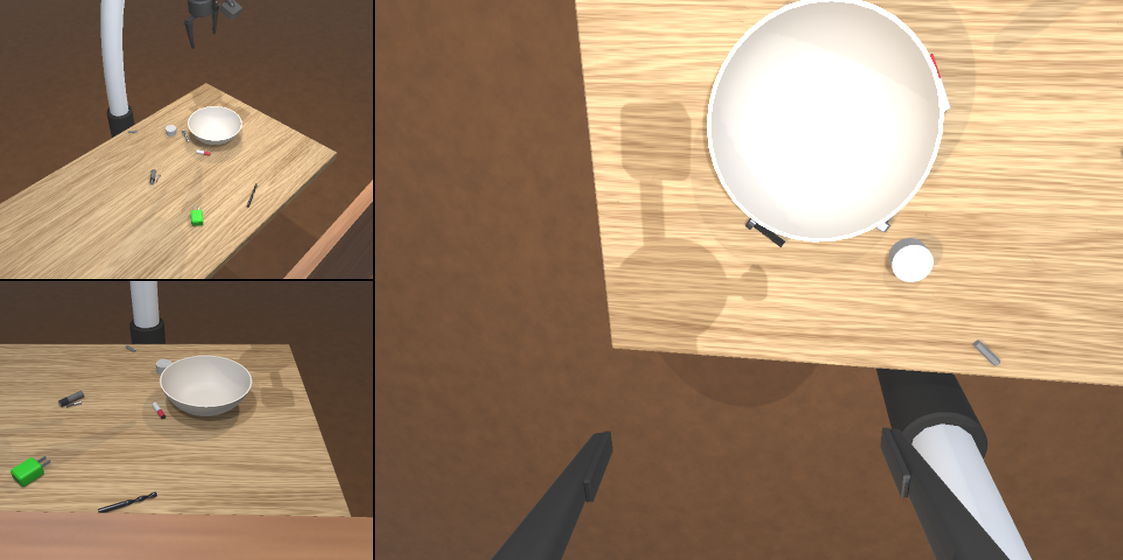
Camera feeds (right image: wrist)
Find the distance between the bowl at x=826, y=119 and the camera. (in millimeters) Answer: 389 mm
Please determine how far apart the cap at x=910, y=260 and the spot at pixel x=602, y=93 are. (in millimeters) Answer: 306 mm
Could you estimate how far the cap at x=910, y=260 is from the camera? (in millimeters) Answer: 411 mm
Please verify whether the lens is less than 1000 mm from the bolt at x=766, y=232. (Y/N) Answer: Y
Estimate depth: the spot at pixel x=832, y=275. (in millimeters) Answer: 445 mm
